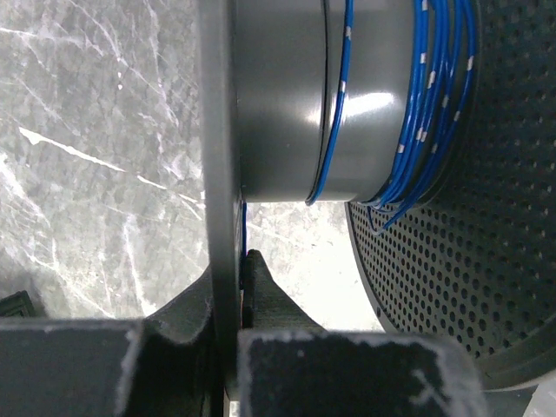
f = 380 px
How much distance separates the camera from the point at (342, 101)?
10.5 cm
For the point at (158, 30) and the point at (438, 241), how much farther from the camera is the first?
19.8 cm
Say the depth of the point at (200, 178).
34.2 cm
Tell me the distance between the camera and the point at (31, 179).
33.0 cm
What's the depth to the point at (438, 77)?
10.7 cm
